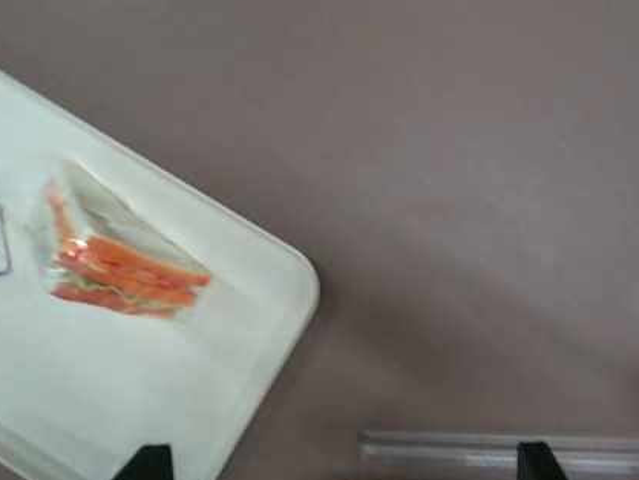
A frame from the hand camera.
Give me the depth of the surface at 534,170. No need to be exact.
About 17 in.
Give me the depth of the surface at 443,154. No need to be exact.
About 17 in.
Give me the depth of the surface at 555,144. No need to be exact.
About 16 in.
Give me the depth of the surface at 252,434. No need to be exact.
About 18 in.
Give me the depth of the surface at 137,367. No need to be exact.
About 19 in.
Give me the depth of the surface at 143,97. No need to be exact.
About 19 in.
